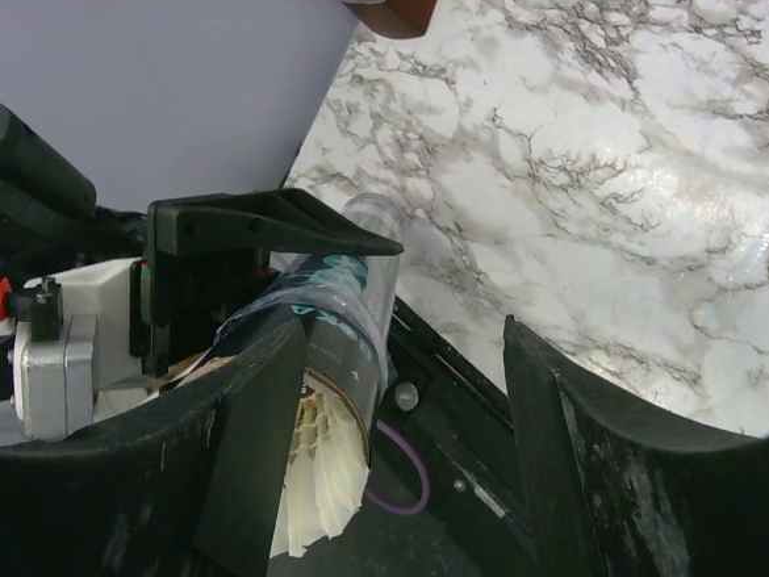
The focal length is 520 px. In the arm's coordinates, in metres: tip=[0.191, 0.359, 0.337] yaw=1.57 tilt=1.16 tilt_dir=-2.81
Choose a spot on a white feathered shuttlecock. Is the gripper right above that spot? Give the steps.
White feathered shuttlecock: at (325, 479)
Spot straight below the gripper: (660, 344)
Gap right in the picture: about -0.034 m
Gap up in the picture: about -0.045 m
Picture right, in the arm's axes = (cos(yaw), sin(yaw)) = (cos(1.57), sin(1.57)) = (0.001, 1.000)
Picture up, in the arm's axes = (-sin(yaw), cos(yaw)) = (-1.000, 0.001)
Move = gap right * picture right + gap up * picture up = -0.034 * (0.001, 1.000) + (-0.045) * (-1.000, 0.001) = (0.045, -0.034) m
Target = tip + move = (0.191, 0.359) + (0.045, -0.034) = (0.236, 0.325) m
Length of the move = sqrt(0.045^2 + (-0.034)^2) = 0.056 m
Lined up (within 0.02 m)? 0.056 >= 0.02, so no
